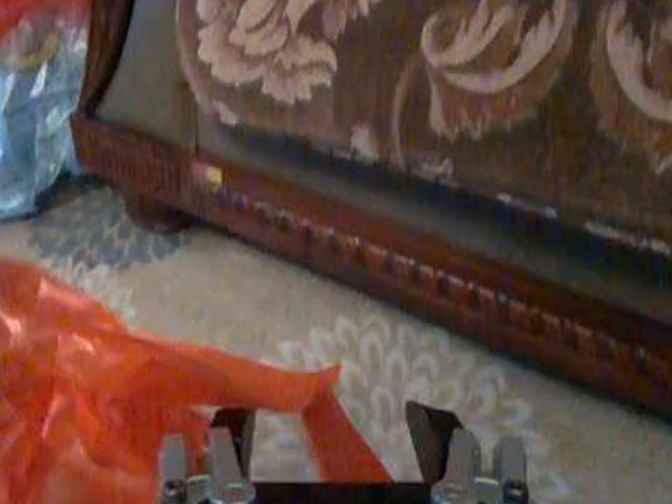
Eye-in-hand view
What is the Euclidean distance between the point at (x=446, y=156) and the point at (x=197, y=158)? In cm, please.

42.1 cm

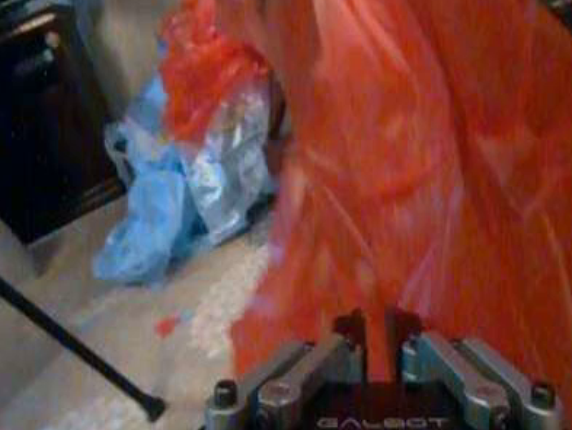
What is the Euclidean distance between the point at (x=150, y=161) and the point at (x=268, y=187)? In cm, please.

33.9 cm

